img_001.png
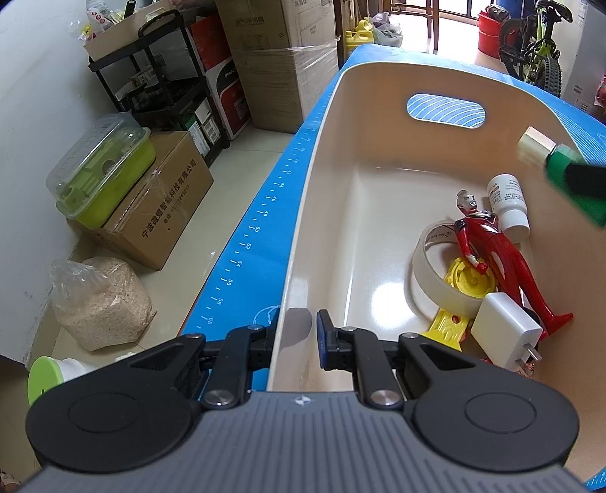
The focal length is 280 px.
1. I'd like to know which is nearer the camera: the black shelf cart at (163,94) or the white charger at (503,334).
the white charger
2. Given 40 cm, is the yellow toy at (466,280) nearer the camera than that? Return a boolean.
true
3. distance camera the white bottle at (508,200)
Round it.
21 cm
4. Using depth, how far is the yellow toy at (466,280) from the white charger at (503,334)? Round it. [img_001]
6 cm
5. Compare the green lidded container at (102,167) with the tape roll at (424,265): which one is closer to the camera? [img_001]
the tape roll
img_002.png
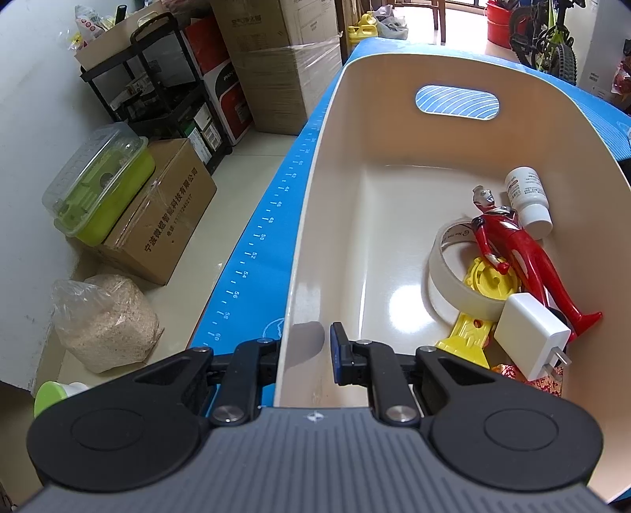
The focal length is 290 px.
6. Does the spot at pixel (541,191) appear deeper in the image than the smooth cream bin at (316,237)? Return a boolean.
true
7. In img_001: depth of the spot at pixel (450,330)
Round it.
17 cm
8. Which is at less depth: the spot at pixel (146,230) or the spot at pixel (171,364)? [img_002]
the spot at pixel (171,364)
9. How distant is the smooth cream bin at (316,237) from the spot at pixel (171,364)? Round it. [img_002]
8 cm
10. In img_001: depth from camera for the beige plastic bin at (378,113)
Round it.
24 cm
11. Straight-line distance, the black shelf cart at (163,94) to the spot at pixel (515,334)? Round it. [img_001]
103 cm
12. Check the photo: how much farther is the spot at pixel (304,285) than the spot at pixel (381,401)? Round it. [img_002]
5 cm
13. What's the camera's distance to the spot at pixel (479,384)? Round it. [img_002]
7 cm
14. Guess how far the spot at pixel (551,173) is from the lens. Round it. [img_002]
19 cm
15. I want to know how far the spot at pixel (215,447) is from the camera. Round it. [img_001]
4 cm
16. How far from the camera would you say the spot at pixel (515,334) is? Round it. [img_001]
13 cm
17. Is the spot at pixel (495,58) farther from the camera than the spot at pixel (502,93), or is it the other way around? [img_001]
the spot at pixel (495,58)
